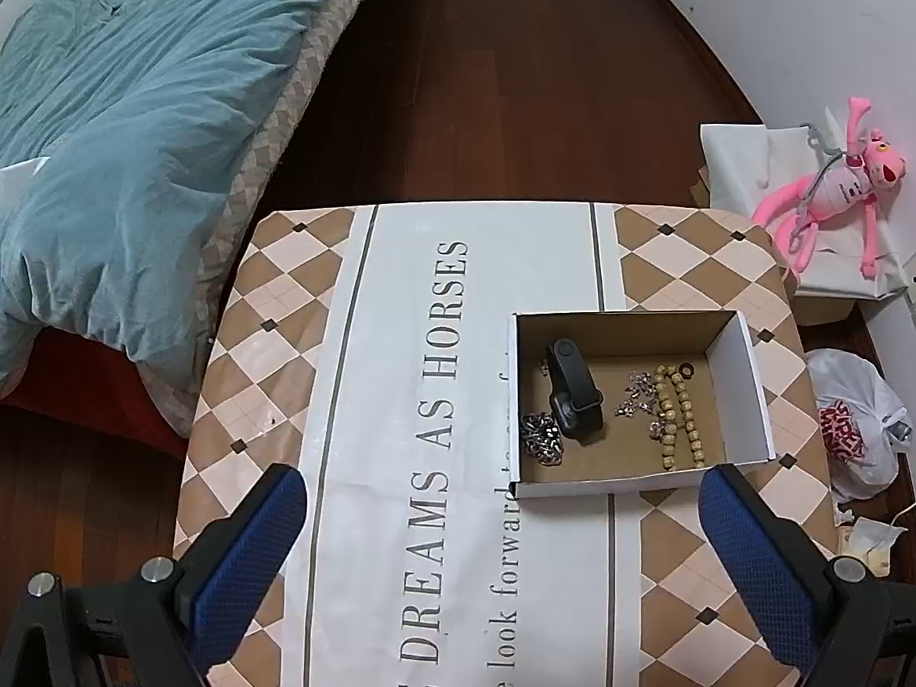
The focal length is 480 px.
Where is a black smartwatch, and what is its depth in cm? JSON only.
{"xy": [575, 399], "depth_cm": 33.1}
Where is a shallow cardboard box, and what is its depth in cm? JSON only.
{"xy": [740, 379], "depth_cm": 33.0}
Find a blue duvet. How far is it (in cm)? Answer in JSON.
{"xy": [105, 148], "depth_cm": 34.7}
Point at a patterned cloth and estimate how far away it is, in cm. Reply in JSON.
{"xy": [418, 423], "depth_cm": 37.4}
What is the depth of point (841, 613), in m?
0.053
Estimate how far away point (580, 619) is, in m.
0.297
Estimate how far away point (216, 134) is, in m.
0.457
